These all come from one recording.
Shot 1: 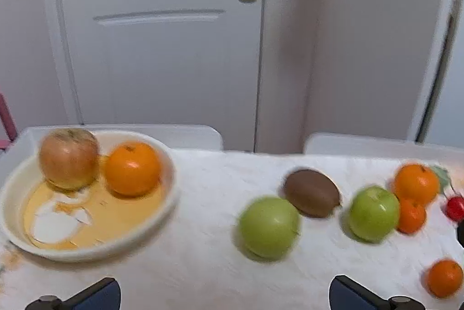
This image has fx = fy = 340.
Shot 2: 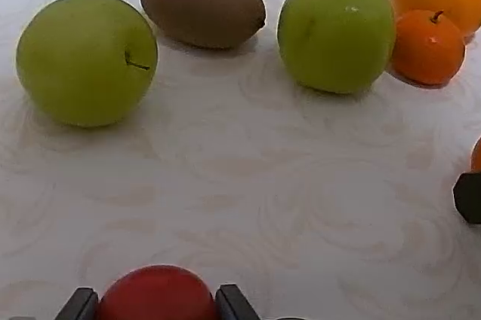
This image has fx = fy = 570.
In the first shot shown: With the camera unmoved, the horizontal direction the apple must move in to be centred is left.
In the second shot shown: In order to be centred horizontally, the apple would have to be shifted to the right.
